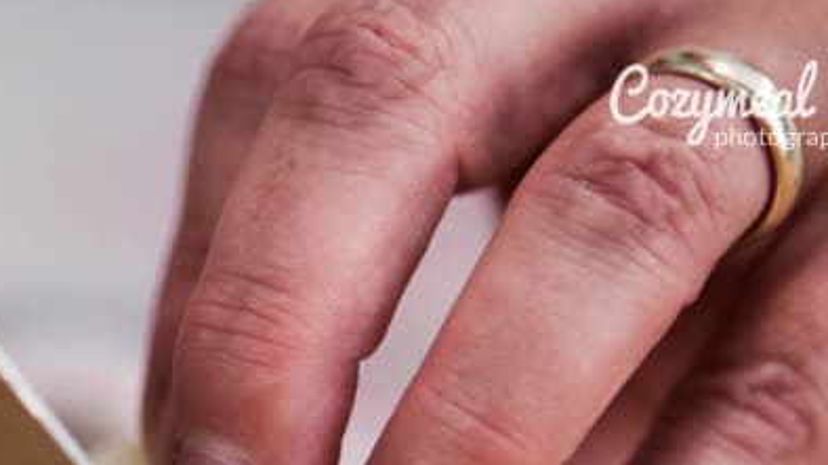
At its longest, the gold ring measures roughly 0.020 metres.
